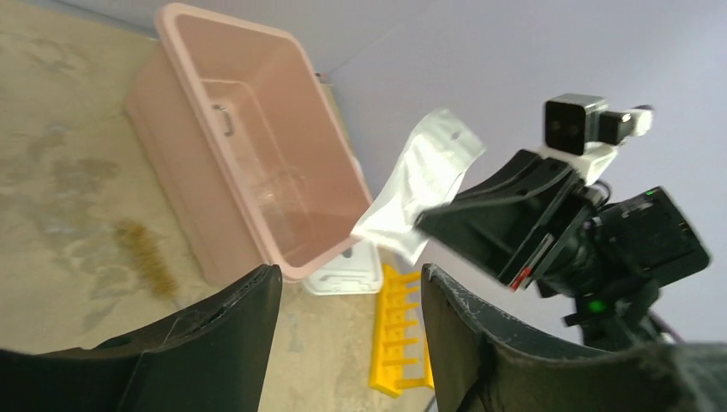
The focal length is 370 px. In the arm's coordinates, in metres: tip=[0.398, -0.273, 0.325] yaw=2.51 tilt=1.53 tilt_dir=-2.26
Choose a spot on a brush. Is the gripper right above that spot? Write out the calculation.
Brush: at (135, 235)
Going straight down, the gripper lands at: (61, 386)
Error right in the image: about 0.000 m
Error up in the image: about 0.145 m
Image right, in the arm's axes = (cos(yaw), sin(yaw)) = (cos(2.51), sin(2.51)) = (-0.807, 0.590)
Image up, in the arm's axes = (-sin(yaw), cos(yaw)) = (-0.590, -0.807)
Move = error right * image right + error up * image up = 0.000 * (-0.807, 0.590) + 0.145 * (-0.590, -0.807) = (-0.086, -0.117) m
Target = tip + move = (0.398, -0.273) + (-0.086, -0.117) = (0.312, -0.390) m
Distance to move = sqrt((-0.086)^2 + (-0.117)^2) = 0.145 m
Lined up (within 0.02 m)? 0.145 >= 0.02, so no
